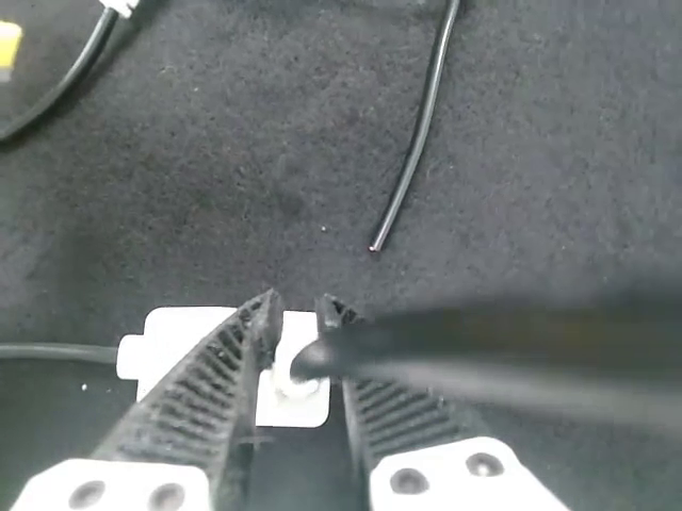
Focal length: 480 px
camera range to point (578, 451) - 14.6 centimeters.
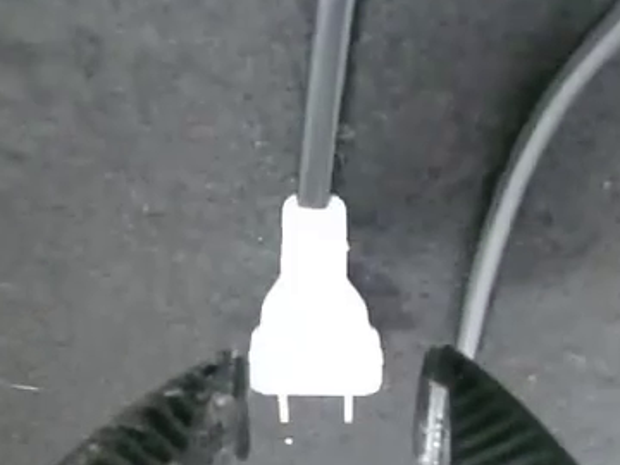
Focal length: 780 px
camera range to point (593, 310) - 14.4 centimeters.
